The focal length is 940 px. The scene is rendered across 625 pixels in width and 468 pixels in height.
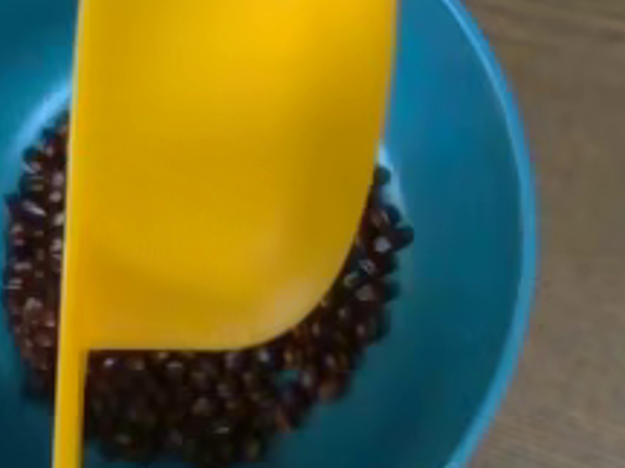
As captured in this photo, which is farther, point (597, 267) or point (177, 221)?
point (597, 267)

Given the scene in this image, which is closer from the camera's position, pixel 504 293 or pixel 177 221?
pixel 177 221

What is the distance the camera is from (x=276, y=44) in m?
0.10

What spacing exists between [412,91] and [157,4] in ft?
0.49

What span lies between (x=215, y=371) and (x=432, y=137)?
0.278 feet

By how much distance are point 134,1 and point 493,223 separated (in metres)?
0.13

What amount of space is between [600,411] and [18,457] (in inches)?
6.48

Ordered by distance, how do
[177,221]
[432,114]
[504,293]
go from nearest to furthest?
[177,221] < [504,293] < [432,114]

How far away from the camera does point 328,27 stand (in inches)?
3.92

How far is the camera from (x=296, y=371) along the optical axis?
259mm

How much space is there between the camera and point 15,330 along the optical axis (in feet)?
0.87

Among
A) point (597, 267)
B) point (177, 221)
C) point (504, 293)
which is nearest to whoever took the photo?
point (177, 221)

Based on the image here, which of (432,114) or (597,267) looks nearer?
(432,114)

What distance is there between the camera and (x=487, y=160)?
0.21m

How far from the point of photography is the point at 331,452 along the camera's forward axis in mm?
247

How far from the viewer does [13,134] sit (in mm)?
270

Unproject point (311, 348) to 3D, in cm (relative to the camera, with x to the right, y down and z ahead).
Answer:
(-0.1, 3.1, 25.9)

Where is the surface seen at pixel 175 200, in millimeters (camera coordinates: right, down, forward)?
(-14, -3, 96)

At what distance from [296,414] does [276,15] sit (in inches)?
6.91

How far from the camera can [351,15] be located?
0.331 feet

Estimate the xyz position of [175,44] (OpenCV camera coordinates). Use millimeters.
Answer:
(-14, -19, 93)

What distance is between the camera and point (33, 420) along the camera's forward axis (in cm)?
25.6
